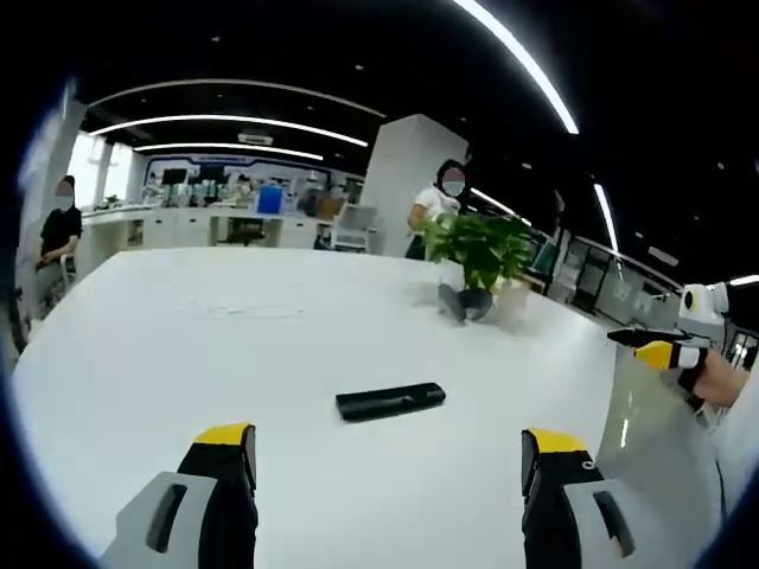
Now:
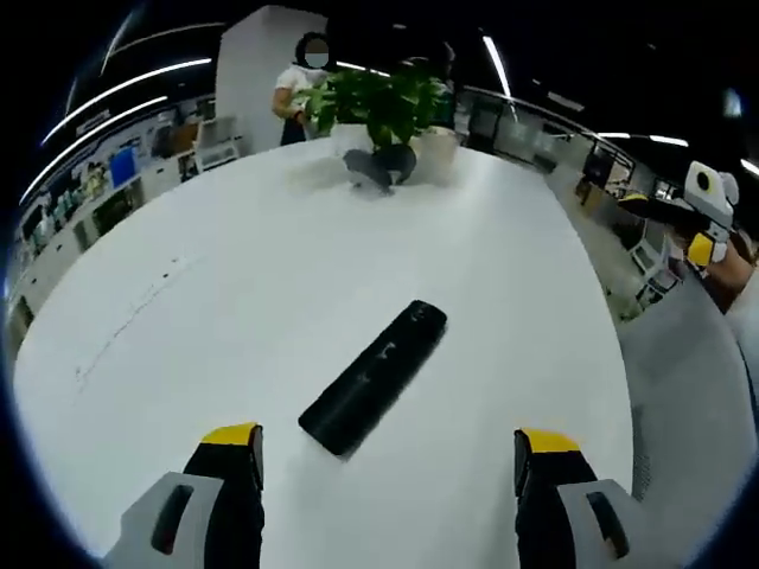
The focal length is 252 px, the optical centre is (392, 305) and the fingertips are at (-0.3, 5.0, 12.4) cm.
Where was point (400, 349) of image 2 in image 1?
[410, 398]
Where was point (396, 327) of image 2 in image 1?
[414, 390]
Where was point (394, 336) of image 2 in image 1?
[411, 393]
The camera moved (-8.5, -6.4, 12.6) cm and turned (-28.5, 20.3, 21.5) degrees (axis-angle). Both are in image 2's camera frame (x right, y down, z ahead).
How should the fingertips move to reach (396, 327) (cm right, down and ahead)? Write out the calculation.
In image 1: (414, 390)
Lens distortion: small
Corrected for the turn = (414, 390) rotated by (28.5, -20.3, -21.5) degrees = (330, 267)
Disparity in x = 330 - 396 = -66 px
Pixels from centre = 330 - 392 = -62 px
Depth = (focal length · move right - pixels from centre · move ahead) / disparity = (252 · (-8.5) - (-62) · 12.6) / (-66) = (-2142 - (-781.2)) / (-66) = -1360.8 / (-66) = 20.6 cm
Right of the camera = (x - centre x) · depth / focal length = (396 - 392) · 20.6 / 252 = 0.3 cm
Down from the camera = (y - centre y) · depth / focal length = (327 - 305) · 20.6 / 252 = 1.8 cm
From the fingertips = (right, down, depth) - fingertips = (0.3, 1.8, 20.6) - (-0.3, 5.0, 12.4) = (0.6, -3.2, 8.2) cm
Would closing now pinch that exact spot? no
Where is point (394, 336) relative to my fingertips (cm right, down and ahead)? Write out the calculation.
In image 1: (411, 393)
Lens distortion: small
Corrected for the turn = (411, 393) rotated by (28.5, -20.3, -21.5) degrees = (328, 270)
Disparity in x = 328 - 394 = -66 px
Pixels from centre = 328 - 392 = -64 px
Depth = (focal length · move right - pixels from centre · move ahead) / disparity = (252 · (-8.5) - (-64) · 12.6) / (-66) = (-2142 - (-806.4)) / (-66) = -1335.6 / (-66) = 20.2 cm
Right of the camera = (x - centre x) · depth / focal length = (394 - 392) · 20.2 / 252 = 0.2 cm
Down from the camera = (y - centre y) · depth / focal length = (336 - 305) · 20.2 / 252 = 2.5 cm
From the fingertips = (right, down, depth) - fingertips = (0.2, 2.5, 20.2) - (-0.3, 5.0, 12.4) = (0.5, -2.5, 7.8) cm
Would closing now pinch that exact spot? no
